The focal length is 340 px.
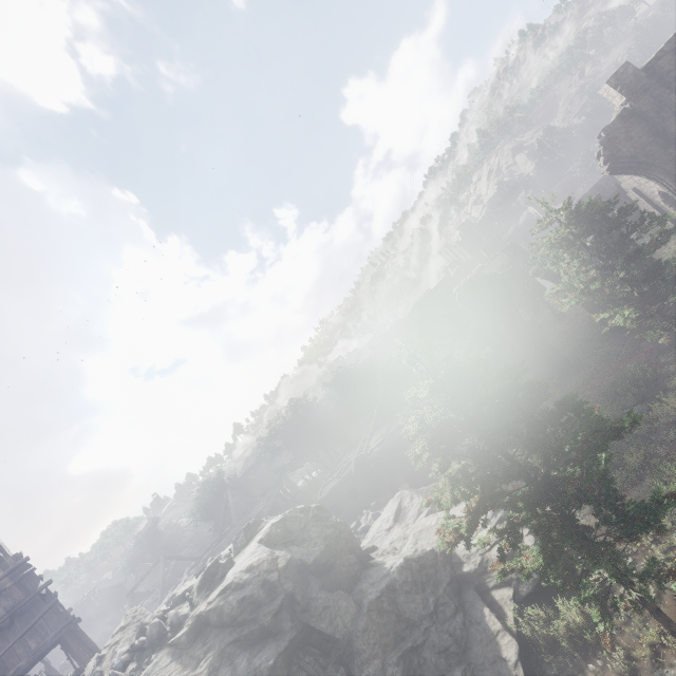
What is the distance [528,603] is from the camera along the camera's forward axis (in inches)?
396

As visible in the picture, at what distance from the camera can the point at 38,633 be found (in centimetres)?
1420

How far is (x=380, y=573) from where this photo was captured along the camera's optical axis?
1121cm

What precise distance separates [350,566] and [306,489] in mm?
49203

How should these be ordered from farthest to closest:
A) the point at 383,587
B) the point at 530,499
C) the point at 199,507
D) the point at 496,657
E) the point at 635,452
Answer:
1. the point at 199,507
2. the point at 635,452
3. the point at 383,587
4. the point at 496,657
5. the point at 530,499

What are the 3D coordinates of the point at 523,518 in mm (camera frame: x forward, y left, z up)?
(6738, -3696, -3590)

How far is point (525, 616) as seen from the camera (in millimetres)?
9328

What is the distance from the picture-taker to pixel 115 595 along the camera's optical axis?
6203cm

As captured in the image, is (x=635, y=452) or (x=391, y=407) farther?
(x=391, y=407)

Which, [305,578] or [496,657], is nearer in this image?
[496,657]

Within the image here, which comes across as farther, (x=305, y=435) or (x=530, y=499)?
(x=305, y=435)

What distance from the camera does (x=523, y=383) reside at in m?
8.02

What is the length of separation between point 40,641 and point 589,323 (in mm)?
35564

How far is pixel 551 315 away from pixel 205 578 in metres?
35.5

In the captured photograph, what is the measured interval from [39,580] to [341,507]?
19.9 m

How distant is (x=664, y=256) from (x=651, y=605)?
2719 centimetres

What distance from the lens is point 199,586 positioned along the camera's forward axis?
11.4 meters

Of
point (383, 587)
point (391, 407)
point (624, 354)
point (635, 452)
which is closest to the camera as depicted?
point (383, 587)

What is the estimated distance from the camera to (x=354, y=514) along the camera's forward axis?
94.4ft

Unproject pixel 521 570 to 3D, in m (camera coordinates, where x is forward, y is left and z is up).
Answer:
(7.00, -3.79, -4.82)

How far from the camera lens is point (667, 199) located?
2556 centimetres

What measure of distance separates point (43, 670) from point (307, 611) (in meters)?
23.8

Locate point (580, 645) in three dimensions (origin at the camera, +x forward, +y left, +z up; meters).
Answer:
(8.22, -5.89, -7.49)
